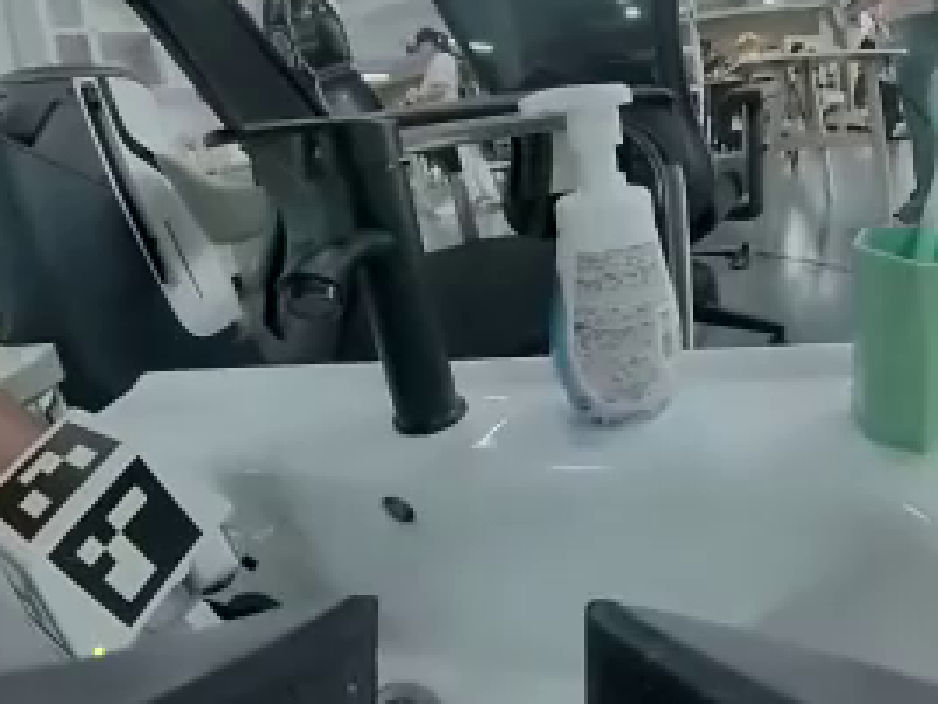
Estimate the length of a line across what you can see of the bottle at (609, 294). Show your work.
Physical span: about 15.7 cm
Edges: (584, 89), (625, 419)
Span in the image = sqrt((625 - 584)^2 + (419 - 89)^2) = 333 px
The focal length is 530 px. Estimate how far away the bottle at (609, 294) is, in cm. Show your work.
Distance from the camera = focal length * physical span / span in the image = 530 * 15.7 / 333 = 25.0 cm
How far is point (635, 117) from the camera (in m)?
0.450
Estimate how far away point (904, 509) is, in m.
0.181
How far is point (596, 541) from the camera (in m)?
0.230
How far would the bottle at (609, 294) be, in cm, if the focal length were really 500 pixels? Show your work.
Distance from the camera = focal length * physical span / span in the image = 500 * 15.7 / 333 = 23.6 cm
